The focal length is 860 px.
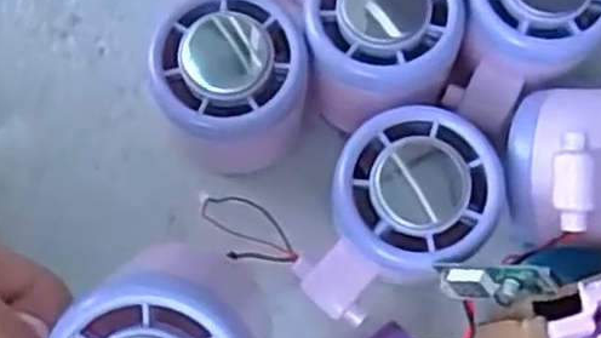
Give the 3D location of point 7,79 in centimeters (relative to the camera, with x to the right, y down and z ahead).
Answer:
(-12.0, -3.7, 35.3)

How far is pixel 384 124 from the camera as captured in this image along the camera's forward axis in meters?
0.292

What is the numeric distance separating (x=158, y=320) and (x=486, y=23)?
0.539ft

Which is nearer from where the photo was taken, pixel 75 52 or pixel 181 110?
pixel 181 110

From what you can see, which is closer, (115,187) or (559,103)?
(559,103)

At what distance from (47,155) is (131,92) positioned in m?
0.042

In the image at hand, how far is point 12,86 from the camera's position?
1.152 feet

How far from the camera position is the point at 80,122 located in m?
0.345

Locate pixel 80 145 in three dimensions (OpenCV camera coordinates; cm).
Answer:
(-8.7, -0.9, 34.2)

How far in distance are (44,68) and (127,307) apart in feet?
0.577

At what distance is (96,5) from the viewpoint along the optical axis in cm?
36.2

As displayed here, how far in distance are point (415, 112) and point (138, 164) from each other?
11.6 centimetres

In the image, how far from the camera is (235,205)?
33.3 cm

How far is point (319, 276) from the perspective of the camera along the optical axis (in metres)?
0.302

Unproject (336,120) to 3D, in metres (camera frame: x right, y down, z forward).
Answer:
(0.014, -0.019, 0.337)

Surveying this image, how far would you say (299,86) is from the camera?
0.999 ft

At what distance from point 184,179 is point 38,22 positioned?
0.096 meters

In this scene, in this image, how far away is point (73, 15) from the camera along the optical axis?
362 mm

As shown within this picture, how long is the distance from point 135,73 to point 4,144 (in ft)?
0.195

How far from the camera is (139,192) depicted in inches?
13.27

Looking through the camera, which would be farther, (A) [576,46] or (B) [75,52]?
(B) [75,52]
